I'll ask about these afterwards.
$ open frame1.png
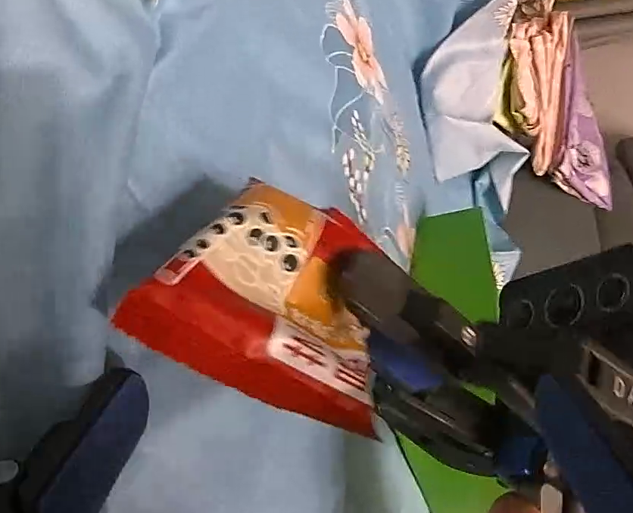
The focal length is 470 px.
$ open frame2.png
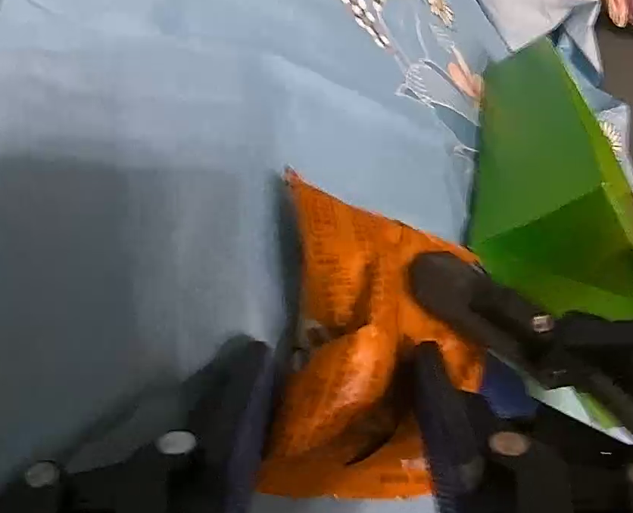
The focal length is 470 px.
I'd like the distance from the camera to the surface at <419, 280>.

approx. 13.3 centimeters

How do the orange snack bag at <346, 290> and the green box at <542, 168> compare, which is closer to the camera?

the orange snack bag

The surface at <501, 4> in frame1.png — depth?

approx. 56.1 centimeters

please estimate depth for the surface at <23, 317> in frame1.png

approx. 9.4 centimeters

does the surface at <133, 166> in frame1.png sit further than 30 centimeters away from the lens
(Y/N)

N

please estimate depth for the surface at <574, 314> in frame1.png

approx. 18.7 centimeters

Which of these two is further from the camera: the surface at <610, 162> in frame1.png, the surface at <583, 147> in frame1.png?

the surface at <610, 162> in frame1.png

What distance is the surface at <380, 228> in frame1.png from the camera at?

approx. 34.8 centimeters

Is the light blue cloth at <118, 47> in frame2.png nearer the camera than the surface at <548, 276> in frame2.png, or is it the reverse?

the light blue cloth at <118, 47> in frame2.png

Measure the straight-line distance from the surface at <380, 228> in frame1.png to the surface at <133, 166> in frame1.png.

approx. 23.7 centimeters

